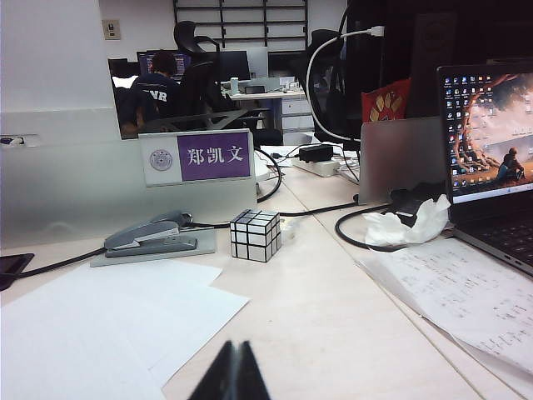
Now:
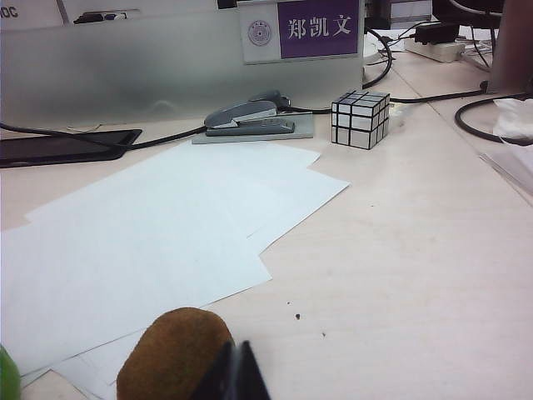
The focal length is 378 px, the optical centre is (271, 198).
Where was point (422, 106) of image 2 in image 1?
[309, 218]
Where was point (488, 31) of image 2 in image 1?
[355, 152]
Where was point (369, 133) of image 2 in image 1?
[264, 248]
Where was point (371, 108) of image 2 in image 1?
[264, 227]
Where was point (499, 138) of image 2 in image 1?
[369, 247]
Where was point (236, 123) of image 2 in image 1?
[138, 243]
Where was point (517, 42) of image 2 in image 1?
[375, 165]
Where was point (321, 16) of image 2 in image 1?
[217, 146]
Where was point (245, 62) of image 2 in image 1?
[146, 185]
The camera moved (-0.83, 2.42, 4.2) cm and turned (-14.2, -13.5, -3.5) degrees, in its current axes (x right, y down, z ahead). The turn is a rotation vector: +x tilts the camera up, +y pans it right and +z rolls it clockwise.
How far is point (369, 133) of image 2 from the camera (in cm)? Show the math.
In image 1: (264, 248)
Lens distortion: small
Corrected for the turn = (264, 248) rotated by (14.2, 13.5, 3.5) degrees = (355, 156)
Parallax in y = 156 − 133 = 23 px
Pixels from centre = 156 − 198 = -42 px
Depth = (focal length × move down − pixels from centre × move ahead) / parallax = (378 × 2.42 − (-42) × 4.2) / 23 = (914.76 − (-176.4)) / 23 = 1091.16 / 23 = 47.4 cm
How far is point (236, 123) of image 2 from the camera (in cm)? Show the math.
In image 1: (138, 243)
Lens distortion: small
Corrected for the turn = (138, 243) rotated by (14.2, 13.5, 3.5) degrees = (233, 143)
Parallax in y = 143 − 123 = 20 px
Pixels from centre = 143 − 198 = -55 px
Depth = (focal length × move down − pixels from centre × move ahead) / parallax = (378 × 2.42 − (-55) × 4.2) / 20 = (914.76 − (-231)) / 20 = 1145.76 / 20 = 57.3 cm
